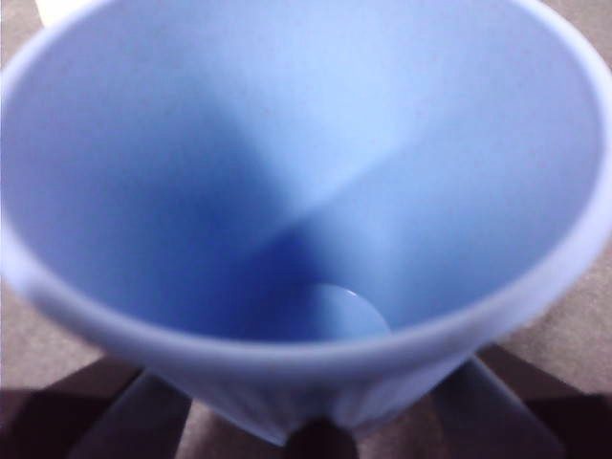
For this image, determine the depth of pixel (259,48). Use cm. 8.6 centimetres.
Pixel (334,210) — depth in cm? 12.1 centimetres.
how far away is pixel (360,36) from the camera in this shot
Use cm. 8.3 centimetres.
Length of the straight line joining pixel (434,97) and pixel (360,36) in cm? 1.8 centimetres.
I'd like the distance from the camera to pixel (251,342). Use cm. 12.3 centimetres.
